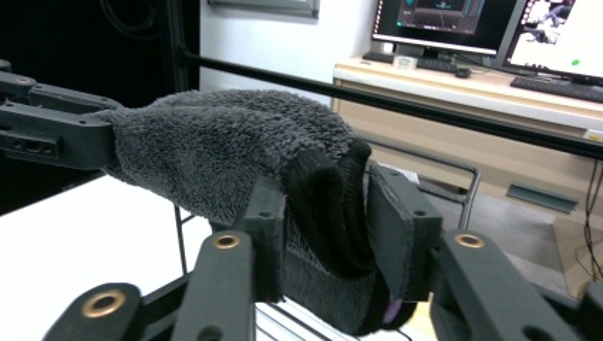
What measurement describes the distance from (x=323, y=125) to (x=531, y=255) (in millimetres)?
1764

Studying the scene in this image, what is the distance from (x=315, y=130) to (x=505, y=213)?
6.573 feet

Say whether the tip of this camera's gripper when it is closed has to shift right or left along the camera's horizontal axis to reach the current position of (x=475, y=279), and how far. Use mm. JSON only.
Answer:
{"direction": "right", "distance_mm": 24}

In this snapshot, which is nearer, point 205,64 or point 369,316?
point 369,316

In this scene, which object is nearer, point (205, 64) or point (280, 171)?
point (280, 171)

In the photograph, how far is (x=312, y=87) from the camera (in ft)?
3.665

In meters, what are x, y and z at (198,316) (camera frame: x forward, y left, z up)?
(0.048, 0.016, -0.023)

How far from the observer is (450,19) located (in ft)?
4.758

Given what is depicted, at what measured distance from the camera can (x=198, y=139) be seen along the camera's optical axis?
5.29 inches

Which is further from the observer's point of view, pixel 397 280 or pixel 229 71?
pixel 229 71

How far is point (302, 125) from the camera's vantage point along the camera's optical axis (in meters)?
0.130

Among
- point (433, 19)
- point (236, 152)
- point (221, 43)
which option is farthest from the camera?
point (221, 43)

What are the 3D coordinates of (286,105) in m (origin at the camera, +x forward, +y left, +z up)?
(0.137, 0.006, 0.028)

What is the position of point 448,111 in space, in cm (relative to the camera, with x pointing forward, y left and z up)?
(93.3, -44.8, 17.8)

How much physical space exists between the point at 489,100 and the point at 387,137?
0.434m

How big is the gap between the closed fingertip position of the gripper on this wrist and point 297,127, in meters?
0.031

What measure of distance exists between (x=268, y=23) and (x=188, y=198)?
59.26 inches

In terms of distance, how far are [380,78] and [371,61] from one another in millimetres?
250

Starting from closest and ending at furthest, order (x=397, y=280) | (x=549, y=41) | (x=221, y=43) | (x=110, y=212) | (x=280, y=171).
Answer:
(x=397, y=280), (x=280, y=171), (x=110, y=212), (x=549, y=41), (x=221, y=43)

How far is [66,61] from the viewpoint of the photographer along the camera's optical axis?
125.5 cm

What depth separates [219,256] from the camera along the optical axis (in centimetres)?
6.2

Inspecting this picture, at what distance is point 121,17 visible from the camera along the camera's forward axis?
136.0cm

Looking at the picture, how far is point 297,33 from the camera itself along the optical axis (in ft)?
4.627

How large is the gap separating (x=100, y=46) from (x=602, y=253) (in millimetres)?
2151

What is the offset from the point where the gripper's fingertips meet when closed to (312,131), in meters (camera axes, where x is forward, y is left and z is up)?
(0.004, 0.005, 0.021)

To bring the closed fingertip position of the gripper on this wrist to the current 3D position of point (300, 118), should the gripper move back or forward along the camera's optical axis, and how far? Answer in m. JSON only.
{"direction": "forward", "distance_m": 0.019}

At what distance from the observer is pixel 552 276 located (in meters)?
1.332
